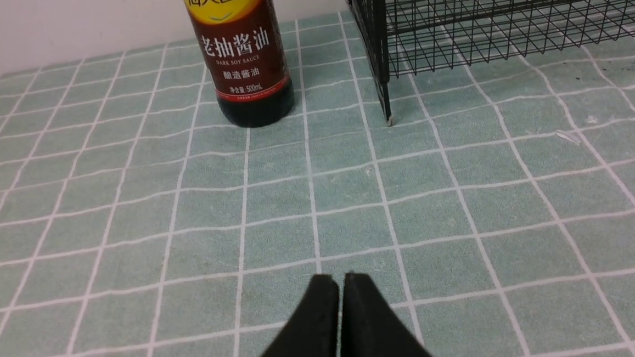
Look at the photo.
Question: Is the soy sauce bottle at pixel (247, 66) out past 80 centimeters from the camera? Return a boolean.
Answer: False

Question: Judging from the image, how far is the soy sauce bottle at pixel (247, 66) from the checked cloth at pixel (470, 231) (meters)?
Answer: 0.194 meters.

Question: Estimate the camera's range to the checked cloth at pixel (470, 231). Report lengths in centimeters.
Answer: 29.6 centimeters.

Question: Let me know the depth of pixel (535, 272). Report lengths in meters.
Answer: 0.269 meters.

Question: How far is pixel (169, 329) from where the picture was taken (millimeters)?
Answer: 272 millimeters.

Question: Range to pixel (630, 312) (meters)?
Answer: 0.244 meters.

